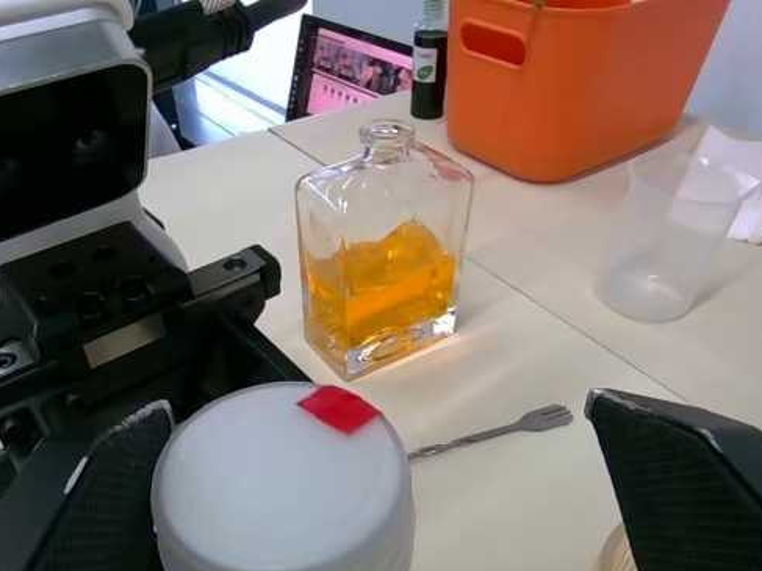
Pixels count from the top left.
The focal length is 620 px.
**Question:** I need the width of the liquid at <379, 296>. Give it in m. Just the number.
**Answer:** 0.099

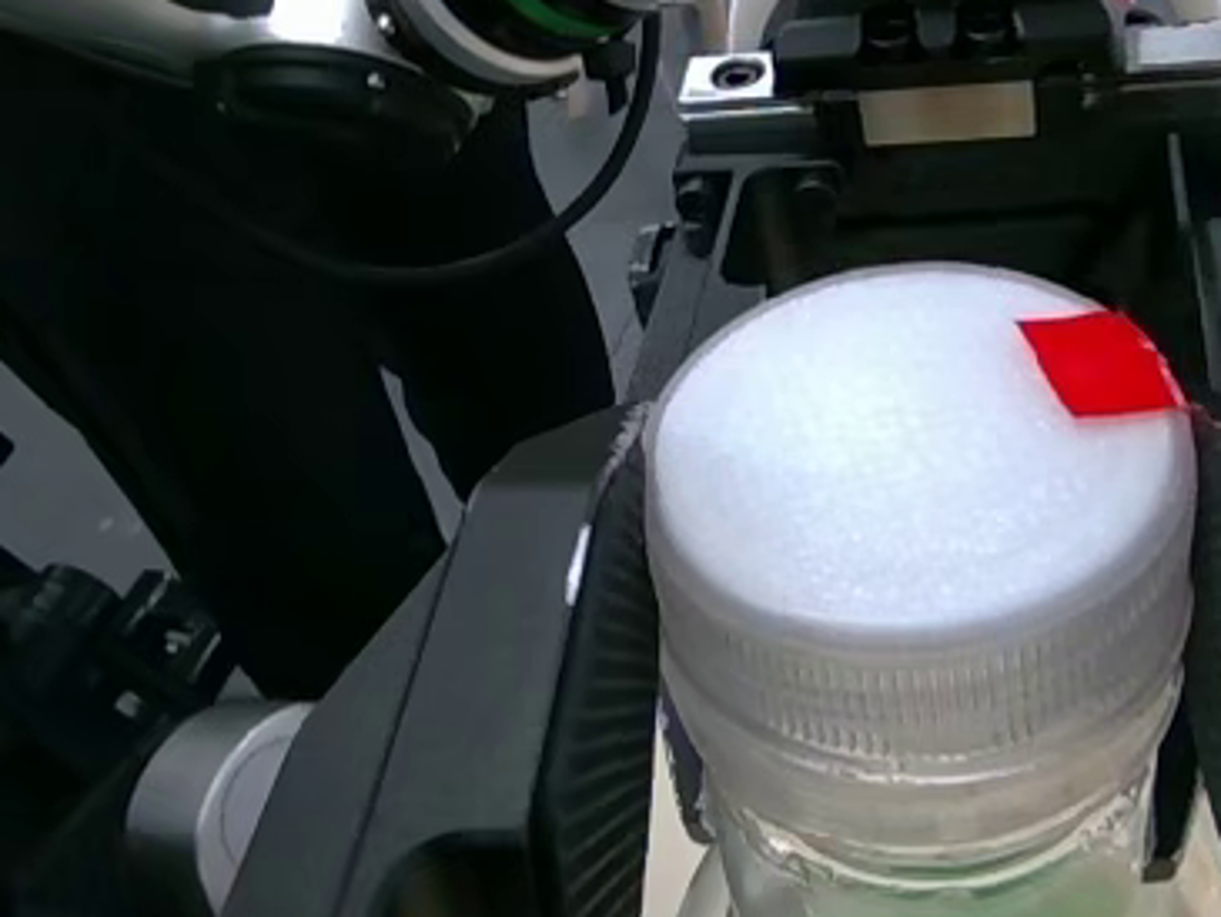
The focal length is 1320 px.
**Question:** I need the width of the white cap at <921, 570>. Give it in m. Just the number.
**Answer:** 0.034

